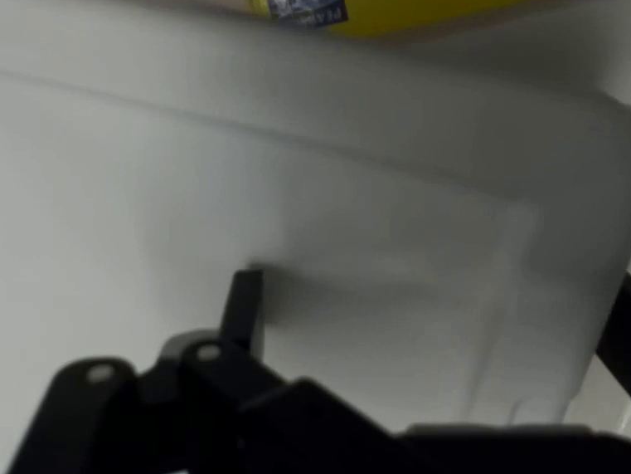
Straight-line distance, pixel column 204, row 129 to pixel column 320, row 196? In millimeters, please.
roughly 31 mm
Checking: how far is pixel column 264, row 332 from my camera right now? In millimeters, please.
roughly 157 mm
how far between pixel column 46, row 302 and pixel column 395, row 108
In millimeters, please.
roughly 106 mm
